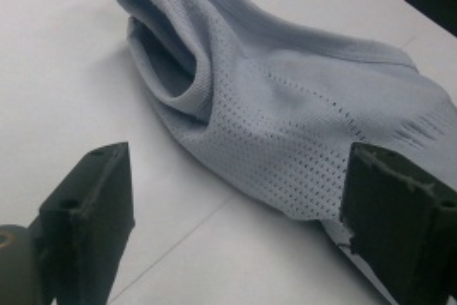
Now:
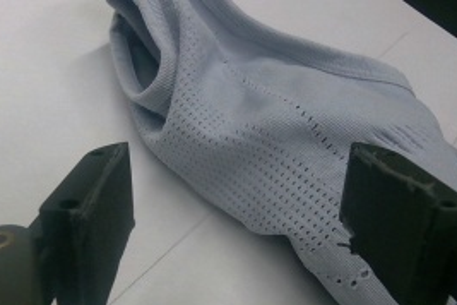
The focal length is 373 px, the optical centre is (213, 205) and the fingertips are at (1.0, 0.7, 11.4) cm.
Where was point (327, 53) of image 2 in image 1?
[340, 41]
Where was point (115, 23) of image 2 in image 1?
[133, 28]
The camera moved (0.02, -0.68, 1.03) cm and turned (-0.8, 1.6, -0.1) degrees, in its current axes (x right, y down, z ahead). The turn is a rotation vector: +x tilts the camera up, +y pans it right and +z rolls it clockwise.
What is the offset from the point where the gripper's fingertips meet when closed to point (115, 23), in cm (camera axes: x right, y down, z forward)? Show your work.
In image 1: (133, 28)
Lens distortion: small
Without the rotation = (133, 28) rotated by (0.8, -1.6, 0.1) degrees = (122, 20)
Shift in x = 122 − 115 = 7 px, too small to triangulate
Depth ≈ 21.9 cm
Right of the camera = (x − centre x) × depth ÷ focal length = (115 − 213) × 21.9 ÷ 373 = -5.8 cm
Down from the camera = (y − centre y) × depth ÷ focal length = (23 − 205) × 21.9 ÷ 373 = -10.7 cm
Offset = (right, down, depth) − fingertips = (-5.8, -10.7, 21.9) − (1.0, 0.7, 11.4) = (-6.8, -11.4, 10.5) cm
Would closing now pinch that exact spot? no
